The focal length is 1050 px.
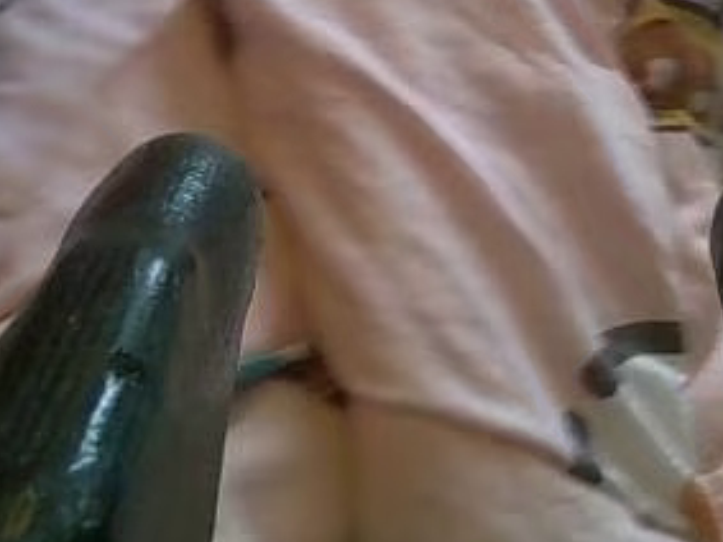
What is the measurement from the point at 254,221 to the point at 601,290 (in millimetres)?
208

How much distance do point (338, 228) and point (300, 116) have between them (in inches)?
1.53

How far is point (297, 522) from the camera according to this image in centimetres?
26.1

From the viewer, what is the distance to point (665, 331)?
0.995 feet

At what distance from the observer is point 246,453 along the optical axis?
0.264 m

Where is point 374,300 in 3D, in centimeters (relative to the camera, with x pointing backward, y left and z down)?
(-27.1, -0.3, 0.7)

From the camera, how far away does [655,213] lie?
31.2 cm

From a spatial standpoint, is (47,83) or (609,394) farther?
(47,83)

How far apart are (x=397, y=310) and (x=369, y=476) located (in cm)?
4.2

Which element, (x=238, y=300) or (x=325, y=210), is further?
(x=325, y=210)

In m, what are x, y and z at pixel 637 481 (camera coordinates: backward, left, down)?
(-0.276, -0.073, 0.055)

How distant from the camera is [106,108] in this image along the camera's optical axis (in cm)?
34.1

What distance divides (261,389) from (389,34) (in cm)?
11.4

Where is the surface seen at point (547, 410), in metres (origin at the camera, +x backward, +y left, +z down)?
(-0.272, -0.048, 0.036)

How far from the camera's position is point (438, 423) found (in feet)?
0.858

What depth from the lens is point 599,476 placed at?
272mm

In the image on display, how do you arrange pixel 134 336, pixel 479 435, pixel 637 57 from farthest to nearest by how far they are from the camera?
pixel 637 57, pixel 479 435, pixel 134 336

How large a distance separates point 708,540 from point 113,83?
23.6 cm

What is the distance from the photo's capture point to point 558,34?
1.087 feet

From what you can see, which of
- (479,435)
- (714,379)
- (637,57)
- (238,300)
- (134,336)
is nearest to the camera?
(134,336)

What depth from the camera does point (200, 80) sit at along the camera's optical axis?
335 mm

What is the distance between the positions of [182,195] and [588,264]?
0.730 feet

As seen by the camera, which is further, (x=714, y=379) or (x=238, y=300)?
(x=714, y=379)
